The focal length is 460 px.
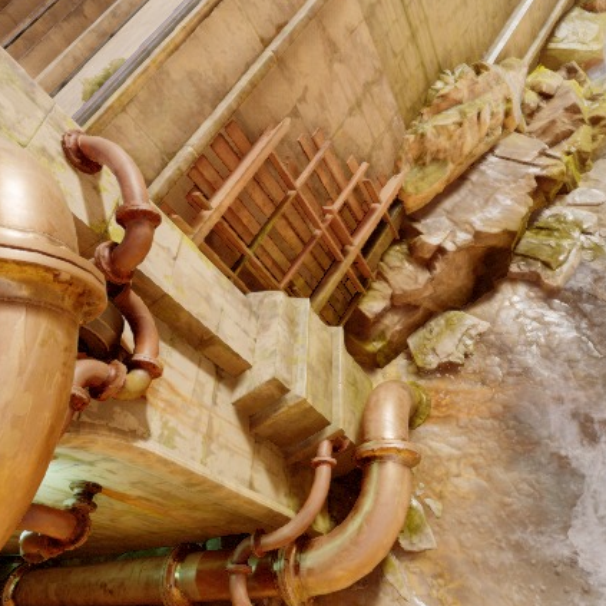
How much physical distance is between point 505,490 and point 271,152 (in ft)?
15.0

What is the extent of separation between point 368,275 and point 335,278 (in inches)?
32.1

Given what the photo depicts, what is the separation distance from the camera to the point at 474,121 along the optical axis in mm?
6870

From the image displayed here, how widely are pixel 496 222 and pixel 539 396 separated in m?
2.50

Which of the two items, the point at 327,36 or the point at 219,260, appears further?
the point at 327,36

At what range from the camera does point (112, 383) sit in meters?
2.73

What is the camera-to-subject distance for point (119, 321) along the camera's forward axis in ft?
9.52

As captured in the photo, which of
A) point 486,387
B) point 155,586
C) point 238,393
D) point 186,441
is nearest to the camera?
point 186,441

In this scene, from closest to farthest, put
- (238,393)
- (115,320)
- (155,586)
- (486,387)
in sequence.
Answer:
(115,320) < (238,393) < (155,586) < (486,387)

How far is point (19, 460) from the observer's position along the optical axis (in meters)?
1.66

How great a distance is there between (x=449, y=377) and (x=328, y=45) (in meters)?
4.27

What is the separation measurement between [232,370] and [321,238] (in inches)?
91.1

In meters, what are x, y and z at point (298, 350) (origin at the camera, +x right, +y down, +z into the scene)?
(-0.04, 0.49, 4.57)

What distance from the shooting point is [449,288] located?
649cm

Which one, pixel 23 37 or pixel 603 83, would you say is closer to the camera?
pixel 23 37

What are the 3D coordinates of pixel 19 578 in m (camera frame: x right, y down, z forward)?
(-3.84, 3.75, 6.09)

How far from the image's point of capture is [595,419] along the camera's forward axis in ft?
16.8

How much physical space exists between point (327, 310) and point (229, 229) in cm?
206

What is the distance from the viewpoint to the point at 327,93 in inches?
218

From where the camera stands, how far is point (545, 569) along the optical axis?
4472mm

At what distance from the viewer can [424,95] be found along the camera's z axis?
695 centimetres

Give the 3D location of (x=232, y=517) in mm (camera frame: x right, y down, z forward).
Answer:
(-737, 2283, 4692)

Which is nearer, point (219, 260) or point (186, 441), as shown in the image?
point (186, 441)
